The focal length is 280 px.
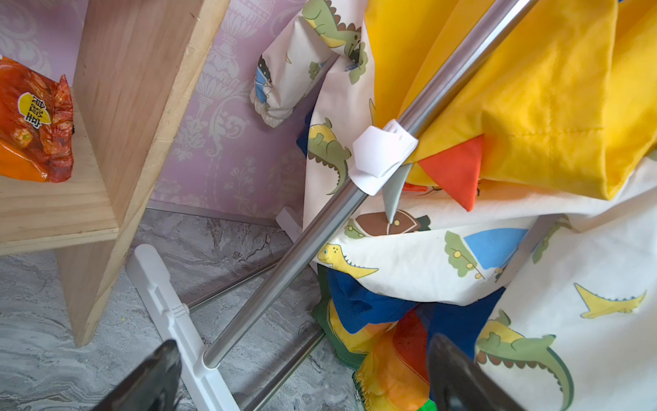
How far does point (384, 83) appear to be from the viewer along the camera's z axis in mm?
257

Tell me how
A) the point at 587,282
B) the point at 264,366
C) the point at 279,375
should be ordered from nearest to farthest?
the point at 587,282
the point at 279,375
the point at 264,366

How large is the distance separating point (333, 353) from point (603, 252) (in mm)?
470

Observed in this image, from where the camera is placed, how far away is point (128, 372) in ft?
1.112

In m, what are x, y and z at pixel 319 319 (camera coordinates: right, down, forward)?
(-0.020, 0.208, 0.555)

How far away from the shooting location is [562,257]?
22.8cm

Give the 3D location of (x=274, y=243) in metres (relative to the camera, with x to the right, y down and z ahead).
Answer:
(-0.136, 0.086, 0.672)

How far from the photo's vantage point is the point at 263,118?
47.2cm

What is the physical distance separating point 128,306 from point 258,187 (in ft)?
1.106

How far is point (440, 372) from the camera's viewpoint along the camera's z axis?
3.69 inches

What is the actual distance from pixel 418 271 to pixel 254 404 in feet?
0.982

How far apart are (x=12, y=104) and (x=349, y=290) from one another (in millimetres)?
400

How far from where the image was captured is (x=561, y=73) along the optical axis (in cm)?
14.9

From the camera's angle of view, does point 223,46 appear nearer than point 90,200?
No

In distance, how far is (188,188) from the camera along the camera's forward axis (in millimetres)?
560

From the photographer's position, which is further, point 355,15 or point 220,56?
point 220,56

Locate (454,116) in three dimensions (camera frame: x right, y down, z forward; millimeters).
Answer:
(76, -51, 173)

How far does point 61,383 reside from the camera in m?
0.294

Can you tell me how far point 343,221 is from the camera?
0.765ft

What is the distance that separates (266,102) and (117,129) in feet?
0.802

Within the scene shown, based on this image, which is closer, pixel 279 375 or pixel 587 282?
pixel 587 282

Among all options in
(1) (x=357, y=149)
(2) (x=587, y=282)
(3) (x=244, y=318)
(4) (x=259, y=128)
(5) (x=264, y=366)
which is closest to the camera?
(1) (x=357, y=149)

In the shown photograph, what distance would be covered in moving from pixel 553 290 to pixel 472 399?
0.203 metres
